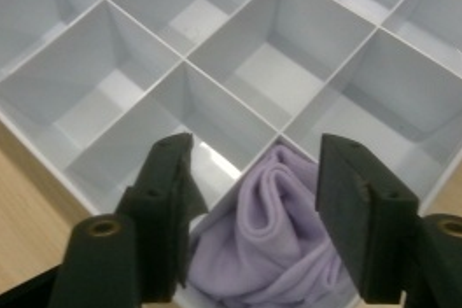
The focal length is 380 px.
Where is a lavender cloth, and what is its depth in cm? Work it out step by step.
Pixel: (265, 266)
Endpoints: (235, 210), (333, 286)
Size in pixels = sqrt((333 - 235)^2 + (286 - 210)^2) = 124 px
Physical size: about 4.9 cm
Distance = focal length * physical size / size in pixels = 380 * 4.9 / 124 = 15.0 cm
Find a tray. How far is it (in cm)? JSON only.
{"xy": [254, 37], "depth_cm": 24.1}
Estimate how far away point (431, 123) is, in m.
0.21
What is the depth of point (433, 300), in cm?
6.2
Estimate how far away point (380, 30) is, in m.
0.20
